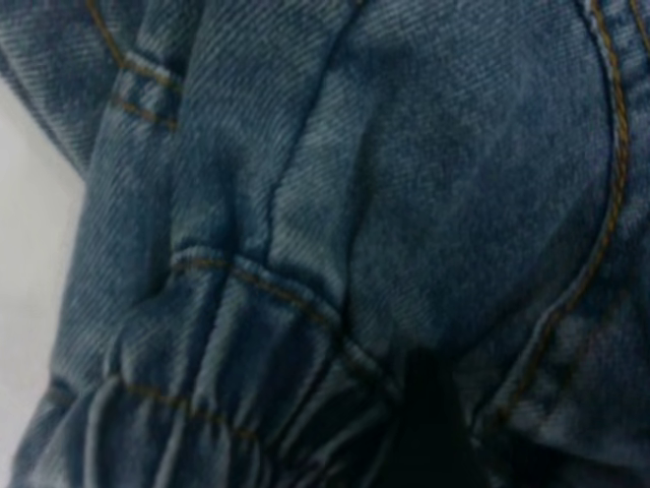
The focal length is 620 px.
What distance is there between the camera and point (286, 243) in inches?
5.02

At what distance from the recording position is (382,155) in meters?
0.129

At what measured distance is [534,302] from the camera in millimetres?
132

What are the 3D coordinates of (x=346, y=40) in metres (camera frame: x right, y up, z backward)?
(0.003, 0.042, -0.125)

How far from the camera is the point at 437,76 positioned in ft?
0.412

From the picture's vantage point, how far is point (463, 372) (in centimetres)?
13.3

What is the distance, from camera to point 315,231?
127 millimetres

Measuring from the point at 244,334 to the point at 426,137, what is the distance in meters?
0.055

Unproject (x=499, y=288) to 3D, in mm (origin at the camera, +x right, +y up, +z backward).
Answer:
(35, -8, -130)

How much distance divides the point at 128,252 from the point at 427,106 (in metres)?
0.069

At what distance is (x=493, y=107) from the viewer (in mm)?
126

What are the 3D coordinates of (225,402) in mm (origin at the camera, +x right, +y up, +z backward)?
(-21, -30, -125)

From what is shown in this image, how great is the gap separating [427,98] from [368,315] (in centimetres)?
4.6

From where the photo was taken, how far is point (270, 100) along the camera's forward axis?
0.413ft

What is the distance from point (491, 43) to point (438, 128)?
19 mm

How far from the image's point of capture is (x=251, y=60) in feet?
0.411

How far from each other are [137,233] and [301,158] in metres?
0.037

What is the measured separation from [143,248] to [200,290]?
0.015 metres
